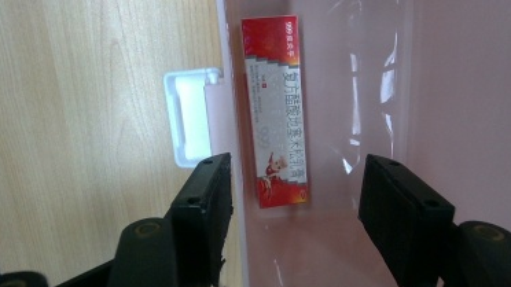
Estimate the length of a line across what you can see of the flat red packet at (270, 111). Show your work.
Actual size ≈ 3.9 cm
Opposite edges: (250, 113), (302, 110)
Size in pixels = √((302 - 250)² + (113 - 110)²) = 52 px
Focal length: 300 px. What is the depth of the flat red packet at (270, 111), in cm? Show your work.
Depth = focal length × actual size / size in pixels = 300 × 3.9 / 52 = 22.5 cm
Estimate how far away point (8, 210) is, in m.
0.250
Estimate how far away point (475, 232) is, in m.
0.065
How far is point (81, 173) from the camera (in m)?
0.248
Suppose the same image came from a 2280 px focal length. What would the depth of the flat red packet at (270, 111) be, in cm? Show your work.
Depth = focal length × actual size / size in pixels = 2280 × 3.9 / 52 = 171.0 cm
